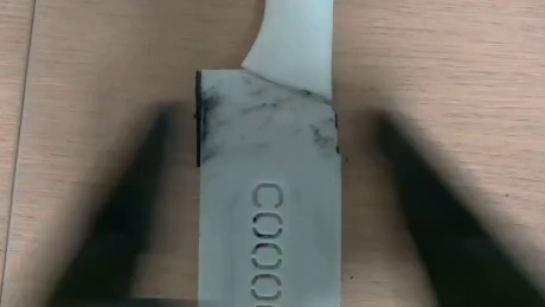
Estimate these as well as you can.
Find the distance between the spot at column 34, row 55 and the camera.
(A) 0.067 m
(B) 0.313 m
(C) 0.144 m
C
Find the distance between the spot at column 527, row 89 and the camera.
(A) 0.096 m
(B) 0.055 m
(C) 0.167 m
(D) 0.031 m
C
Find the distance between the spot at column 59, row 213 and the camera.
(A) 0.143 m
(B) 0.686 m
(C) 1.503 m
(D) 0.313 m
A
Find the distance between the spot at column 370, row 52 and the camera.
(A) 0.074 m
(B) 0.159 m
B
